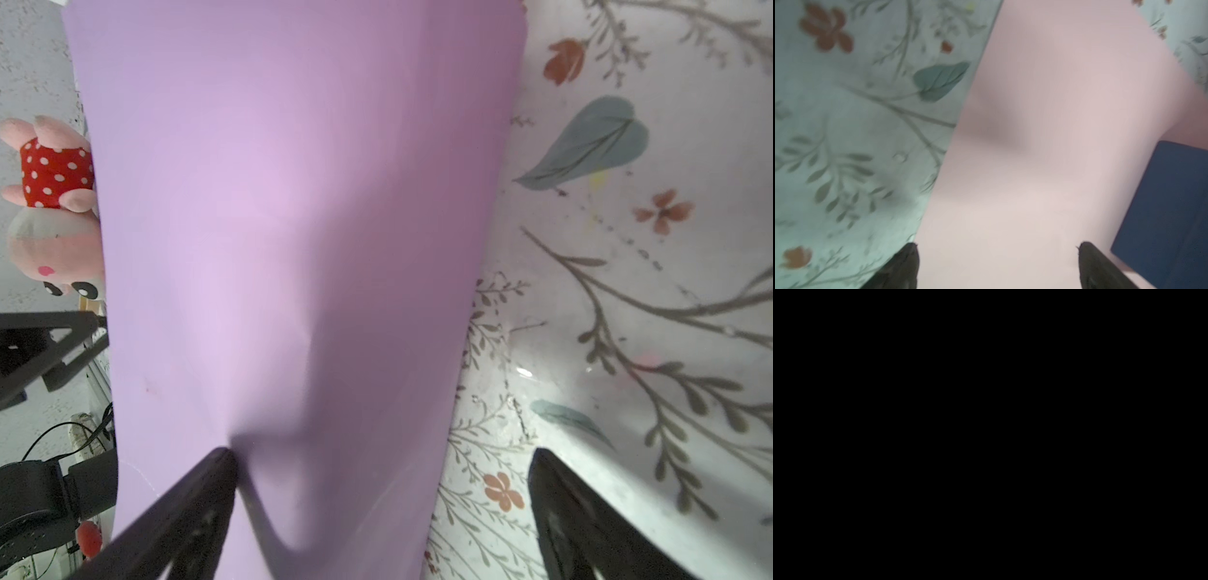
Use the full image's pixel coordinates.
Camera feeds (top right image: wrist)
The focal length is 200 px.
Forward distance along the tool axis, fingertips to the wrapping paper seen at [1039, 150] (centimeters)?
6cm
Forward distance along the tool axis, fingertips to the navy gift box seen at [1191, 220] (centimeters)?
6cm
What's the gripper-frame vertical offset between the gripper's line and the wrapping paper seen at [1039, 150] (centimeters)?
Up by 2cm
